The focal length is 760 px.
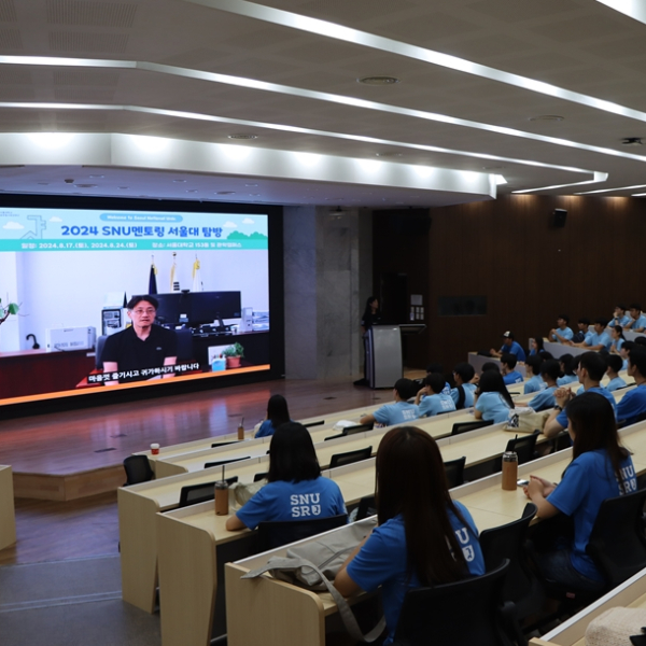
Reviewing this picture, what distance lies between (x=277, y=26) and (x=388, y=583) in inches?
110

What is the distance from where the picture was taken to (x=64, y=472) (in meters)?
7.42

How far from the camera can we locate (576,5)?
12.2 feet

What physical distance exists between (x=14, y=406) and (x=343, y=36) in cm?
776

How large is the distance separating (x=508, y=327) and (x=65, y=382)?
8.43 meters

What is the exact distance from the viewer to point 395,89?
17.8ft

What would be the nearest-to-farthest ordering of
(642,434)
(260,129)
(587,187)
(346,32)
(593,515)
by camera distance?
1. (593,515)
2. (346,32)
3. (642,434)
4. (260,129)
5. (587,187)

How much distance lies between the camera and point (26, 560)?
18.8ft

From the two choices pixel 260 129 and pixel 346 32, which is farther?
pixel 260 129

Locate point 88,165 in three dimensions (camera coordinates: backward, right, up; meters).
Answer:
(-7.10, -2.18, 1.47)

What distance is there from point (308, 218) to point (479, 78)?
26.3 ft

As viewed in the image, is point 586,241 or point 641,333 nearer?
point 641,333

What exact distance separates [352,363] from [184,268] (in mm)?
3808

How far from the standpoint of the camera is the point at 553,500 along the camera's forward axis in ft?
10.8

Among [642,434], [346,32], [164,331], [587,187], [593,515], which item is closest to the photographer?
[593,515]

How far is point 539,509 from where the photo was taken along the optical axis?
3.33 metres

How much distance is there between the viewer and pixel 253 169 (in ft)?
26.9

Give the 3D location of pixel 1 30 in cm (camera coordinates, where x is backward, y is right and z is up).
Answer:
(-387, -163, 148)

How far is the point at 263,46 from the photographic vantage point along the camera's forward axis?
169 inches

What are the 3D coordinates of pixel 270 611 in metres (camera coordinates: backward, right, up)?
(-2.89, -0.20, -1.09)

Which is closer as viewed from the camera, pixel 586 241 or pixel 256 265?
pixel 256 265

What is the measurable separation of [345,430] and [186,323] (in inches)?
245

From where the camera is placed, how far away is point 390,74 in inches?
196
